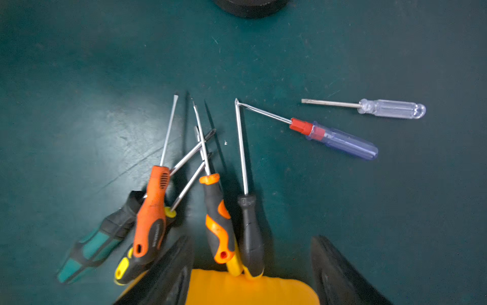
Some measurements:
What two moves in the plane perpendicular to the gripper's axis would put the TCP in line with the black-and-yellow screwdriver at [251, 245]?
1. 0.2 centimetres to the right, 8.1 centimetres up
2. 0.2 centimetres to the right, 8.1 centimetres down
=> 2. 0.2 centimetres to the right, 8.1 centimetres down
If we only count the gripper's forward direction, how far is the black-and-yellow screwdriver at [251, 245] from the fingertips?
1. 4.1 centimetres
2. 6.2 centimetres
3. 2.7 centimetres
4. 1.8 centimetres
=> 2. 6.2 centimetres
